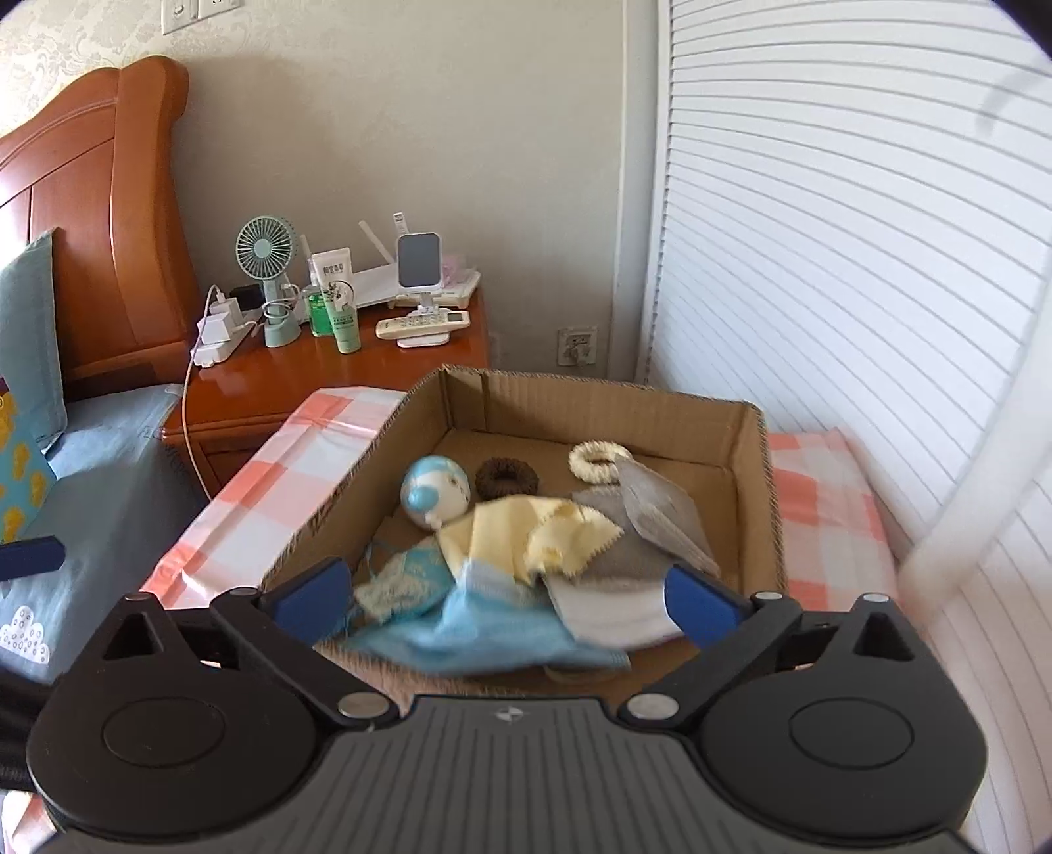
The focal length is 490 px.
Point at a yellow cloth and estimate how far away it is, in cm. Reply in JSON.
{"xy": [524, 535], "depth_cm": 28.9}
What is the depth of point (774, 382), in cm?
54.0
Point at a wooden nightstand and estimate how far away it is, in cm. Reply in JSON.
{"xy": [239, 401], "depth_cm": 61.4}
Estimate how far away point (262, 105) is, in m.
0.63
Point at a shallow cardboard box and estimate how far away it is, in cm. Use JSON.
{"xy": [473, 416], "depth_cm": 41.1}
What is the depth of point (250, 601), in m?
0.09
